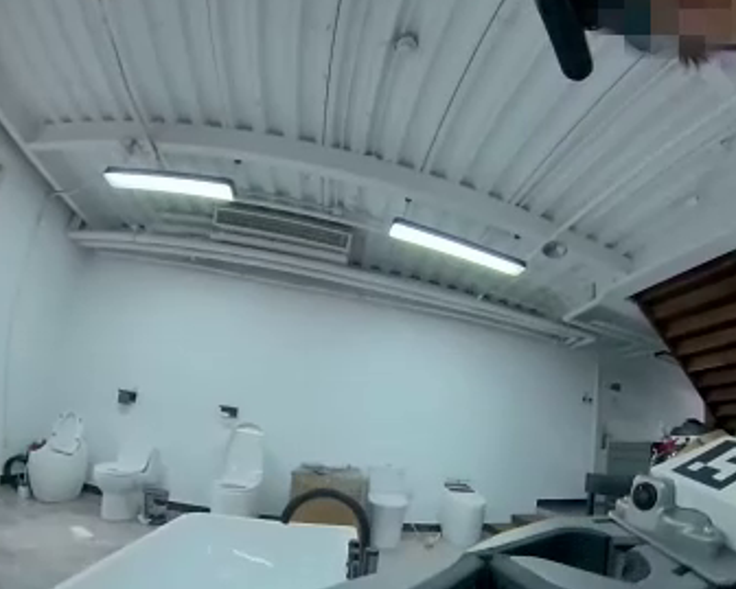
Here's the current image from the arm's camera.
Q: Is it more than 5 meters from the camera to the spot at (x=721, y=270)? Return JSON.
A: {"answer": false}
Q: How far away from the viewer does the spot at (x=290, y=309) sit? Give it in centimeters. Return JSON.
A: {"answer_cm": 408.5}
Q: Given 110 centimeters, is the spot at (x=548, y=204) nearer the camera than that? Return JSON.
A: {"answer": false}
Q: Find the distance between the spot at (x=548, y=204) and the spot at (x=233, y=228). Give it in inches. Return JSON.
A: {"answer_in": 118.7}
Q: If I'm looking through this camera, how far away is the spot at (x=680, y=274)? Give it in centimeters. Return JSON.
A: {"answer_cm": 237.6}
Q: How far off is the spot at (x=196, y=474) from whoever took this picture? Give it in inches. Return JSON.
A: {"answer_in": 131.1}
